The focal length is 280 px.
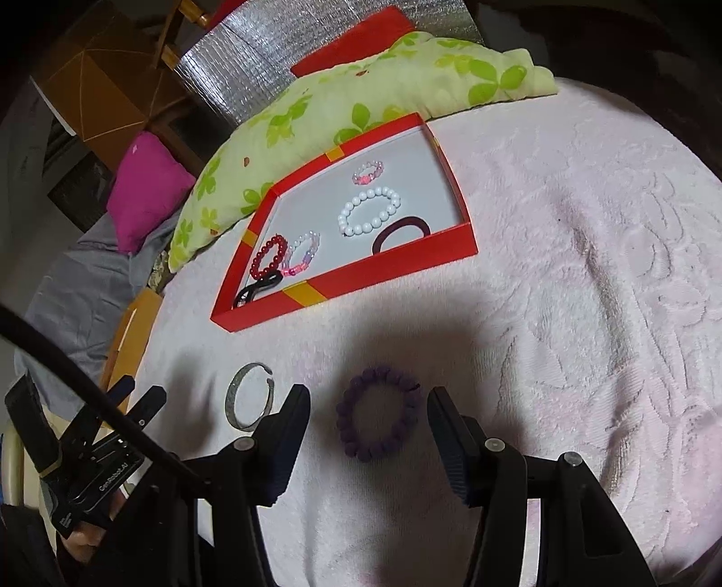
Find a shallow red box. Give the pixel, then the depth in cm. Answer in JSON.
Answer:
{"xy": [401, 270], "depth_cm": 19.9}

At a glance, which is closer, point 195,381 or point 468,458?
point 468,458

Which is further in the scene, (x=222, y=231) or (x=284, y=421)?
(x=222, y=231)

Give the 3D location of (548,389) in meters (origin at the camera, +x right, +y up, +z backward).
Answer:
(0.096, -0.037, -0.119)

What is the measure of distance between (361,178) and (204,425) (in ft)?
1.104

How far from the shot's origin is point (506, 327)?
0.148m

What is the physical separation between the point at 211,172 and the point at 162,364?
0.404m

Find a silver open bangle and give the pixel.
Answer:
[251,401]

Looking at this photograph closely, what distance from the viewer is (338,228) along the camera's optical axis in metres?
0.276

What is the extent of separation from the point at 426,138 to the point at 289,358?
1.010ft

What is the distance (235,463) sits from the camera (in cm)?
6.7

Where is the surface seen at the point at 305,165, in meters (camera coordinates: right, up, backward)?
(-0.095, 0.238, -0.381)

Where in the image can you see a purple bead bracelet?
(377, 417)

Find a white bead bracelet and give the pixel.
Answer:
(370, 211)

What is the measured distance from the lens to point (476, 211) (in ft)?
0.674

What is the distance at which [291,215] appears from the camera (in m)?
0.354

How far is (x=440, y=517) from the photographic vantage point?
11.4 centimetres

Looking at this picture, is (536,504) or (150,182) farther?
(150,182)

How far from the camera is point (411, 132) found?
1.059 ft

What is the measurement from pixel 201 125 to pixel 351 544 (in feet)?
4.275

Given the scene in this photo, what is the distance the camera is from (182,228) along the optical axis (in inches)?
21.42
